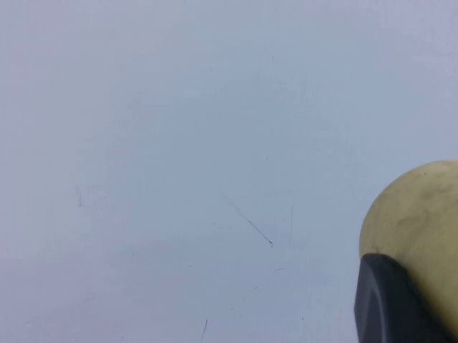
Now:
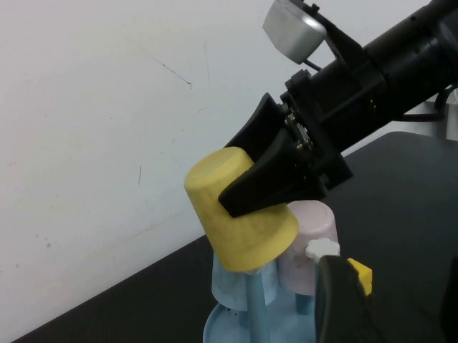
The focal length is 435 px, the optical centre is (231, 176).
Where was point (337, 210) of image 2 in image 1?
out of view
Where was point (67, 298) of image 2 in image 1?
out of view
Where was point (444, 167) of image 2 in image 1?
out of view
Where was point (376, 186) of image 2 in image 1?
out of view
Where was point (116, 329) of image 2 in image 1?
out of view
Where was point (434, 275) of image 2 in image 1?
out of view
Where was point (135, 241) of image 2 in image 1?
out of view
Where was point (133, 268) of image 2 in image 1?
out of view
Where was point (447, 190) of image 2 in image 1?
out of view
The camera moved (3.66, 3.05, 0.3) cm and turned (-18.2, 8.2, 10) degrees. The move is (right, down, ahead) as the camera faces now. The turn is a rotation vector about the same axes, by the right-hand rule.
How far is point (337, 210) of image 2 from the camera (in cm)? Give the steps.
Same point in image 1: out of view, so can't triangulate
Depth by eye ≈ 83.4 cm
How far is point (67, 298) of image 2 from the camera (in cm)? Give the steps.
Same point in image 1: out of view, so can't triangulate
Depth by eye ≈ 61.6 cm
